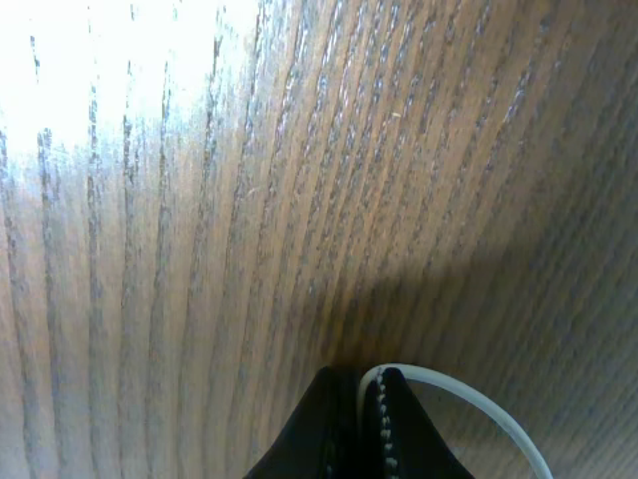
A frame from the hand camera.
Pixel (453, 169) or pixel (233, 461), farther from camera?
pixel (233, 461)
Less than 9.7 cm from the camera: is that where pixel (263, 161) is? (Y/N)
Y
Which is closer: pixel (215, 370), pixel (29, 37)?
pixel (29, 37)
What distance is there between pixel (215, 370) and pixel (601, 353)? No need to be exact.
9 cm
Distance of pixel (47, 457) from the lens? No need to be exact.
11 cm
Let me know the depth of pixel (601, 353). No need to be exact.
9 cm
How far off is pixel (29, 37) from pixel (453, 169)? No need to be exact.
7 cm
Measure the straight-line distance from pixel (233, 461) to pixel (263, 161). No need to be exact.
8 cm
